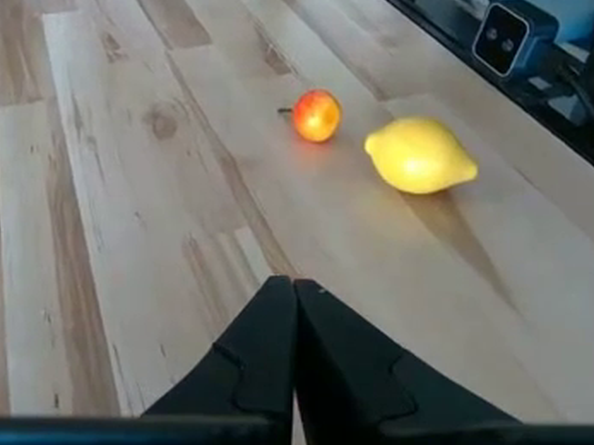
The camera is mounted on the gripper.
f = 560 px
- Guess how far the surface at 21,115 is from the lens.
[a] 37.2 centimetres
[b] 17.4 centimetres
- [a]
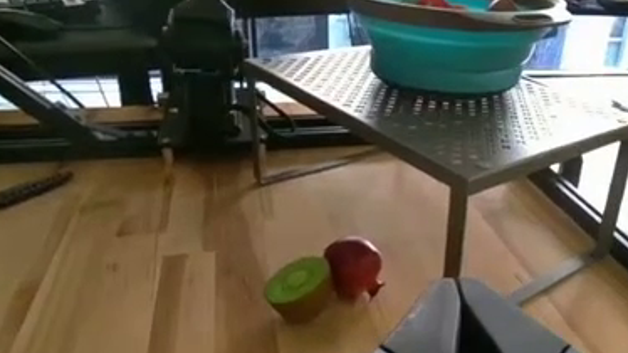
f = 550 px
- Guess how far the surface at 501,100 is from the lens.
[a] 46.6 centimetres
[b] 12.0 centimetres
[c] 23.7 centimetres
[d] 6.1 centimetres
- [a]
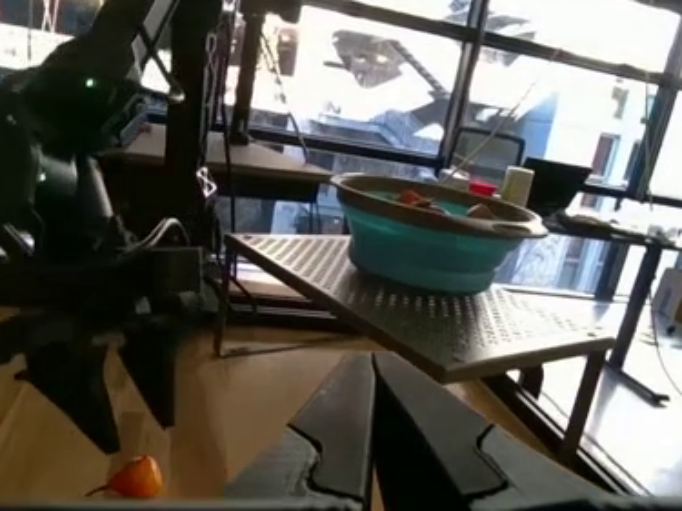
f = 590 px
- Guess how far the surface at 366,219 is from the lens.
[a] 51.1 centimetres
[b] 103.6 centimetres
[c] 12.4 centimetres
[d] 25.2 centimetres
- [a]
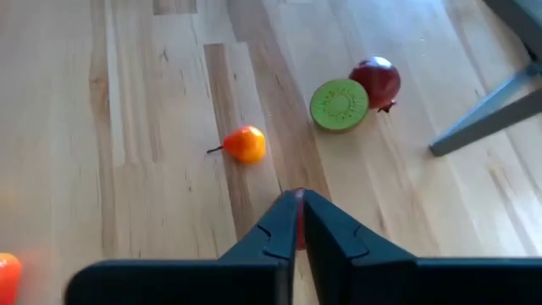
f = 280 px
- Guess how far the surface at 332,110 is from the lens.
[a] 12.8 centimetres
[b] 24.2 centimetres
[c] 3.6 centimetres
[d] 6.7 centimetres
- [b]
